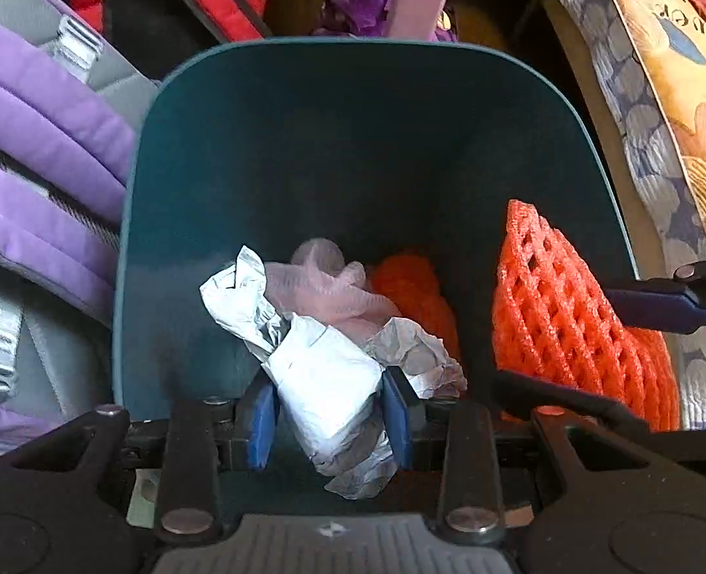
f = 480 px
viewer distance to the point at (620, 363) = 14.1 centimetres.
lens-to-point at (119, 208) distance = 32.3 centimetres.
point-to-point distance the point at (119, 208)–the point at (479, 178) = 25.5 centimetres.
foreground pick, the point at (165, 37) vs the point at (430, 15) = The point at (165, 37).
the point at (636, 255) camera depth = 79.7 centimetres.
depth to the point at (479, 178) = 30.8 centimetres.
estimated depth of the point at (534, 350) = 14.8 centimetres.
